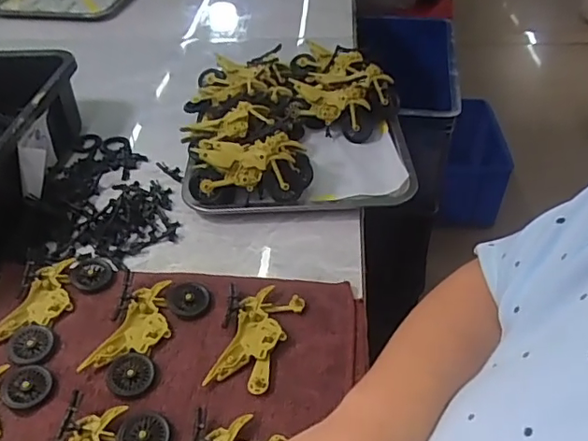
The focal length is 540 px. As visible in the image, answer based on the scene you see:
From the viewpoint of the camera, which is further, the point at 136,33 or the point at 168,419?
the point at 136,33

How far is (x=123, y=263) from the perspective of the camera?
0.544 metres

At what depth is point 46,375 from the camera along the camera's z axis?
436mm

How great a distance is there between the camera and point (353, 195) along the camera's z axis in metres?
0.605

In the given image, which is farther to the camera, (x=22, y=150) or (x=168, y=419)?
(x=22, y=150)

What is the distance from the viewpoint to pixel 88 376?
17.12 inches

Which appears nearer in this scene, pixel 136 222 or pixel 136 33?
pixel 136 222

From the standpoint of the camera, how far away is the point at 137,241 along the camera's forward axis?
0.564m

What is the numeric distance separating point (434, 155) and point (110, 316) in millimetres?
677

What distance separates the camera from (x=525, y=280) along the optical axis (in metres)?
0.333

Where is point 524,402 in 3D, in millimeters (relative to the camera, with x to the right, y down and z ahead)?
(111, 88, 258)

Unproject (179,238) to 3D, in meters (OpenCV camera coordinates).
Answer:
(-0.121, 0.019, 0.570)

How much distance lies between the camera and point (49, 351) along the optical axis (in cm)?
45.5

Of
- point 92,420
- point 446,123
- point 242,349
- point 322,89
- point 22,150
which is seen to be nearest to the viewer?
point 92,420

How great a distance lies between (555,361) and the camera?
0.846 ft

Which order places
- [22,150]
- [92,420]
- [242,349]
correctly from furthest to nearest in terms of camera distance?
[22,150] > [242,349] > [92,420]

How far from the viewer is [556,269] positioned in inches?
11.83

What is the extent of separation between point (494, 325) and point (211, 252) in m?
0.289

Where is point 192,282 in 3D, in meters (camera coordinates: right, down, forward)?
(-0.096, 0.059, 0.506)

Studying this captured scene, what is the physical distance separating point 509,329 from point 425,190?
72.8cm

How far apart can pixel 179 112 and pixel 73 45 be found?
378 mm

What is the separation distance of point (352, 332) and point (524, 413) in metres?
0.218

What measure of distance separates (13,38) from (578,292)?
1093mm
